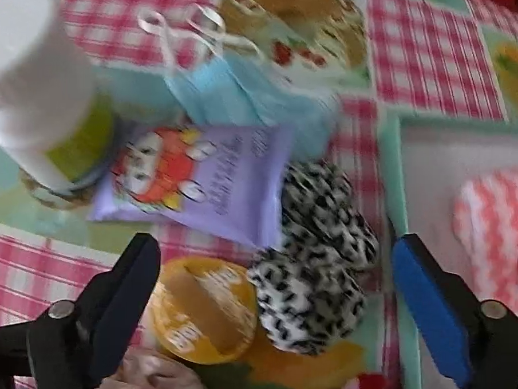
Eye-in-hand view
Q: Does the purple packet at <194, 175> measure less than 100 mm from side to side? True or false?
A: true
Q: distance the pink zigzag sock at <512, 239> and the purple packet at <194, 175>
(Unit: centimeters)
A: About 17 cm apart.
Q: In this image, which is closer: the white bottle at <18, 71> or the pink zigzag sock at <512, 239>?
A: Closer: the white bottle
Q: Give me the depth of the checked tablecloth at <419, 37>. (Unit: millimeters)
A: 268 mm or so.
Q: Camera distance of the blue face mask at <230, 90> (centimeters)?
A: Around 19 cm.
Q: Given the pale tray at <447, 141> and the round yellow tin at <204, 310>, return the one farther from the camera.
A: The pale tray is further away.
